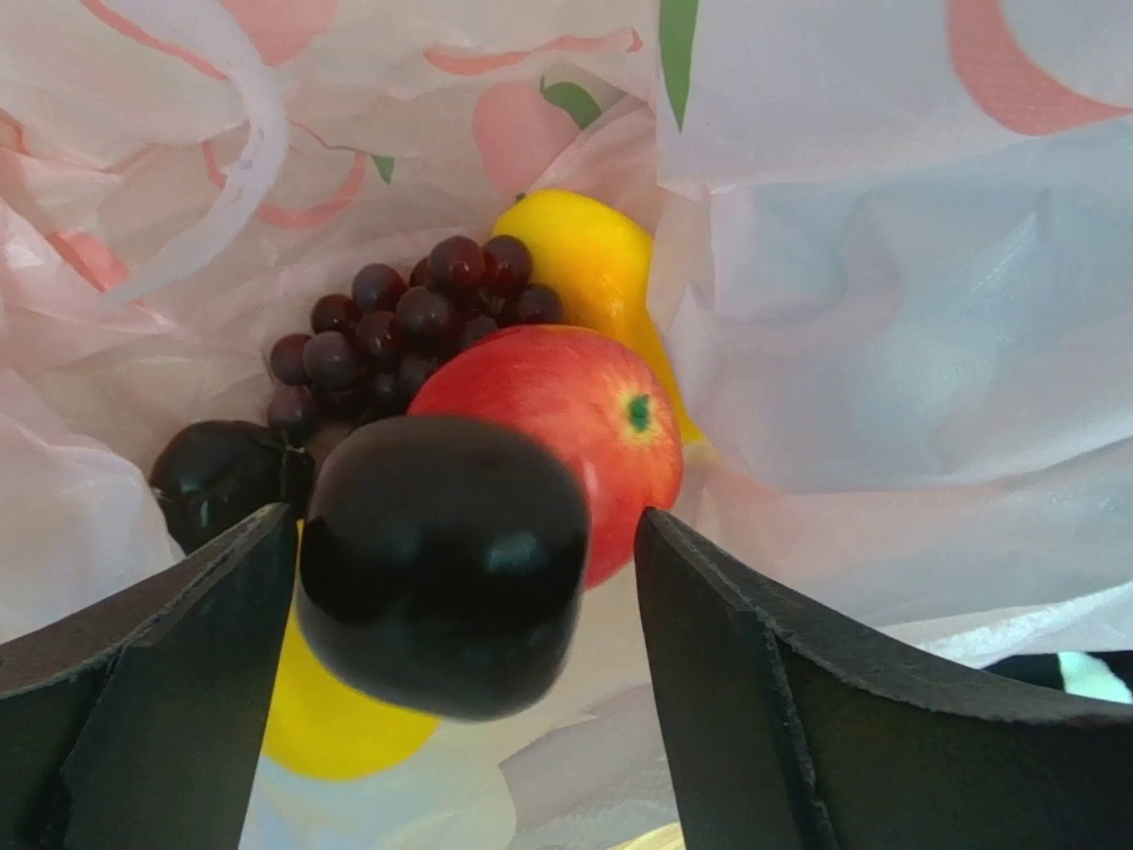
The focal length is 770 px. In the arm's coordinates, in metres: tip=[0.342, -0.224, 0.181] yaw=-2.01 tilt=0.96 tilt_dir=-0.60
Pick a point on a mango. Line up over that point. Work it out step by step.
Mango: at (590, 266)
Going straight down, the gripper lands at: (466, 529)
Gap right in the image ≈ 0.070 m
Gap up in the image ≈ 0.088 m
Image right, in the arm's axes = (cos(yaw), sin(yaw)) = (cos(-2.01), sin(-2.01)) = (-0.425, -0.905)
Image up, in the arm's axes = (-sin(yaw), cos(yaw)) = (0.905, -0.425)
Move = gap right × image right + gap up × image up = 0.070 × (-0.425, -0.905) + 0.088 × (0.905, -0.425) = (0.050, -0.101) m
Target = tip + move = (0.342, -0.224) + (0.050, -0.101) = (0.392, -0.325) m
Distance to move = √(0.050² + (-0.101)²) = 0.113 m
Lined up to begin with (within 0.02 m)? 0.113 ≥ 0.02, so no
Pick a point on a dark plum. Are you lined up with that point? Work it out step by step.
Dark plum: at (439, 568)
Going straight down, the gripper lands at: (466, 529)
Gap right in the image ≈ -0.008 m
Gap up in the image ≈ -0.007 m
Image right, in the arm's axes = (cos(yaw), sin(yaw)) = (cos(-2.01), sin(-2.01)) = (-0.425, -0.905)
Image up, in the arm's axes = (-sin(yaw), cos(yaw)) = (0.905, -0.425)
Move = gap right × image right + gap up × image up = -0.008 × (-0.425, -0.905) + (-0.007) × (0.905, -0.425) = (-0.003, 0.010) m
Target = tip + move = (0.342, -0.224) + (-0.003, 0.010) = (0.339, -0.214) m
Distance to move = √((-0.003)² + 0.010²) = 0.010 m
Lined up (within 0.02 m)? 0.010 < 0.02, so yes
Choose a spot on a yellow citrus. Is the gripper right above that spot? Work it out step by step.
Yellow citrus: at (342, 718)
Going straight down, the gripper lands at: (466, 529)
Gap right in the image ≈ -0.018 m
Gap up in the image ≈ -0.057 m
Image right, in the arm's axes = (cos(yaw), sin(yaw)) = (cos(-2.01), sin(-2.01)) = (-0.425, -0.905)
Image up, in the arm's axes = (-sin(yaw), cos(yaw)) = (0.905, -0.425)
Move = gap right × image right + gap up × image up = -0.018 × (-0.425, -0.905) + (-0.057) × (0.905, -0.425) = (-0.044, 0.041) m
Target = tip + move = (0.342, -0.224) + (-0.044, 0.041) = (0.298, -0.183) m
Distance to move = √((-0.044)² + 0.041²) = 0.060 m
Lined up (within 0.02 m)? 0.060 ≥ 0.02, so no
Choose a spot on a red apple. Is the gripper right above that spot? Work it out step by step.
Red apple: at (590, 425)
Going straight down, the gripper lands at: (466, 529)
Gap right in the image ≈ 0.044 m
Gap up in the image ≈ 0.024 m
Image right, in the arm's axes = (cos(yaw), sin(yaw)) = (cos(-2.01), sin(-2.01)) = (-0.425, -0.905)
Image up, in the arm's axes = (-sin(yaw), cos(yaw)) = (0.905, -0.425)
Move = gap right × image right + gap up × image up = 0.044 × (-0.425, -0.905) + 0.024 × (0.905, -0.425) = (0.003, -0.050) m
Target = tip + move = (0.342, -0.224) + (0.003, -0.050) = (0.345, -0.274) m
Distance to move = √(0.003² + (-0.050)²) = 0.050 m
Lined up (within 0.02 m)? 0.050 ≥ 0.02, so no
